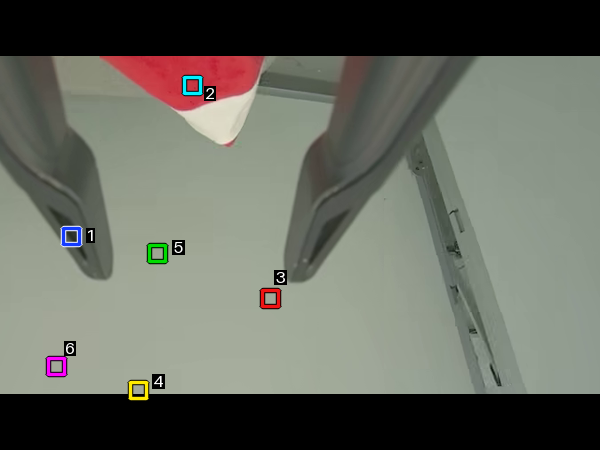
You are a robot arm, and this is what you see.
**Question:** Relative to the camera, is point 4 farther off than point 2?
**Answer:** Yes

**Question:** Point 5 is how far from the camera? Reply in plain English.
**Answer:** Around 62.8 centimeters.

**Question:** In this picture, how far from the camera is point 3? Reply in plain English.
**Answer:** Close to 68.1 centimeters.

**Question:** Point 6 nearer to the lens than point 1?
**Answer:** No

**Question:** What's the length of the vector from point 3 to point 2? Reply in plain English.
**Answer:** It comes to 46.8 centimeters.

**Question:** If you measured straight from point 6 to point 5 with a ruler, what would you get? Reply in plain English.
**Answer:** Roughly 21.7 centimeters in a straight line.

